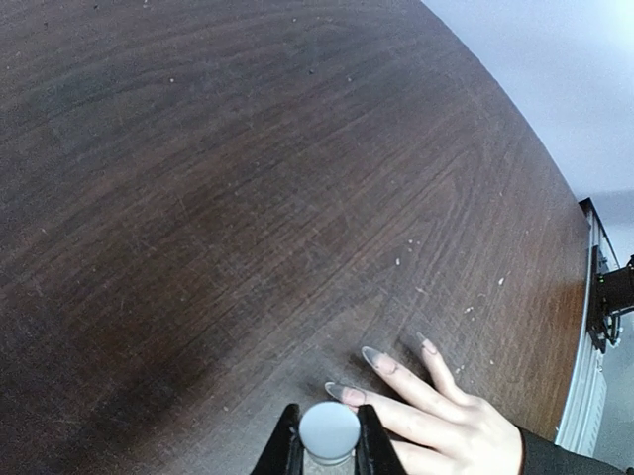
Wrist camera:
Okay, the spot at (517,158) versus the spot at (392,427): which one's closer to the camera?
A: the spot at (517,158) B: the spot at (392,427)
B
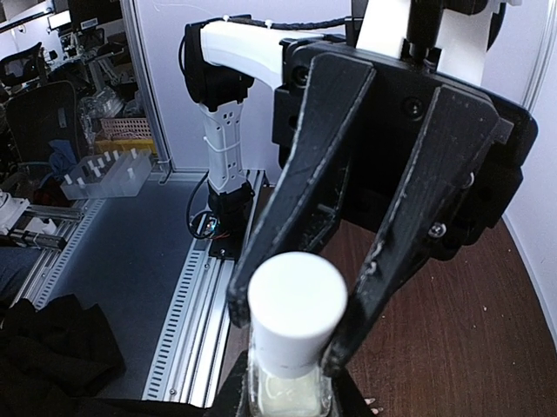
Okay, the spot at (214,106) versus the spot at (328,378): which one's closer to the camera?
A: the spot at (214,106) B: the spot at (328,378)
B
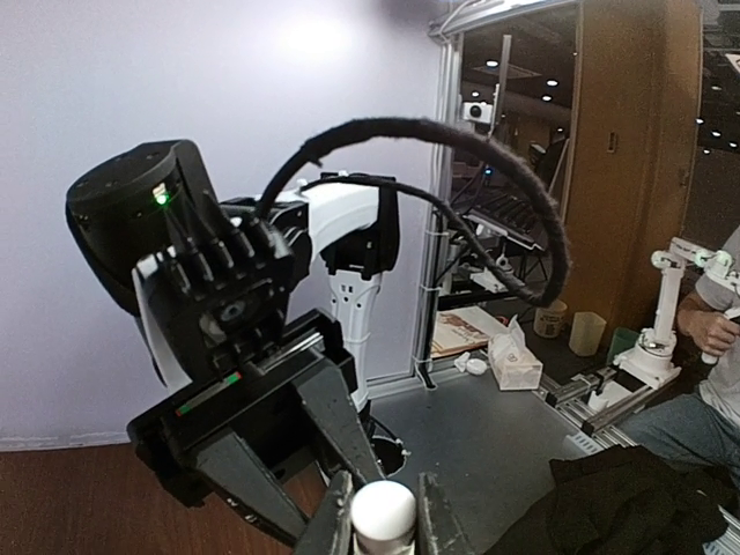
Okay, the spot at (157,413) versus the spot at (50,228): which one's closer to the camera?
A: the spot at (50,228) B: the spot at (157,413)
B
